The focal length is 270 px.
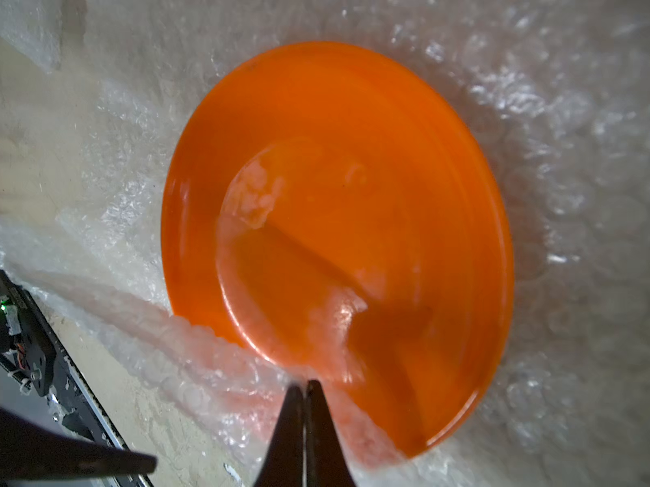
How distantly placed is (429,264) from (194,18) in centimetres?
16.3

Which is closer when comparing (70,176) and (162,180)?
(162,180)

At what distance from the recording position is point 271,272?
13.1cm

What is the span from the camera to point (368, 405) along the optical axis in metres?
0.114

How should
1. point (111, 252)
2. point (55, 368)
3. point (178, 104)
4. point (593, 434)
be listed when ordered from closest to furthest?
point (593, 434), point (178, 104), point (111, 252), point (55, 368)

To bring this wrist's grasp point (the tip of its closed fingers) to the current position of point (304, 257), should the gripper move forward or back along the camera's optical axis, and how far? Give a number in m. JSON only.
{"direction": "forward", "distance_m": 0.027}

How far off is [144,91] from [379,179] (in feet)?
0.534

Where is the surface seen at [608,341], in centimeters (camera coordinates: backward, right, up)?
(-8.6, 8.0, -2.6)

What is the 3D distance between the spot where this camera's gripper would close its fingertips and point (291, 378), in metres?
0.042

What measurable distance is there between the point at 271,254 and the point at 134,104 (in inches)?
5.55

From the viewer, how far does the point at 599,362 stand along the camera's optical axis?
3.45 inches

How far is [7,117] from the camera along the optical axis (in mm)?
272

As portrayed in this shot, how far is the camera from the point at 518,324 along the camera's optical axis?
0.311ft

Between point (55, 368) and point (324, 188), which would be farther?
point (55, 368)

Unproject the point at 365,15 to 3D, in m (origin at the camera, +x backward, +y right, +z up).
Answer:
(-0.102, 0.014, 0.079)

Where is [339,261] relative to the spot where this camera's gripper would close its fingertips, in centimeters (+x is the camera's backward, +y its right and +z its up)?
(-2.0, 1.4, 4.3)

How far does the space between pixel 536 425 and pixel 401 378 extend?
4.2cm

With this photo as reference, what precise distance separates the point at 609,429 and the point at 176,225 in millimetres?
181

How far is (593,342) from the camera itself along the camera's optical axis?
0.287 ft

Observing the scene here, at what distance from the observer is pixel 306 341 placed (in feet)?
0.421

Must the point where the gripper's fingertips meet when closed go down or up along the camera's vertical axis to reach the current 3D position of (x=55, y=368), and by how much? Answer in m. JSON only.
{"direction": "down", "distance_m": 0.085}

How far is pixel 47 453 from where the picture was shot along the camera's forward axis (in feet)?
0.218

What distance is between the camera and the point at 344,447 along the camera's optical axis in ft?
0.365

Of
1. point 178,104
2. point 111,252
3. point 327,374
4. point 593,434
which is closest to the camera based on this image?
point 593,434

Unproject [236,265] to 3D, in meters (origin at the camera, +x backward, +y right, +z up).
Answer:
(-0.139, -0.047, -0.011)

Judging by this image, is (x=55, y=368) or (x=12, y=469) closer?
(x=12, y=469)

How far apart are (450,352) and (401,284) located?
27mm
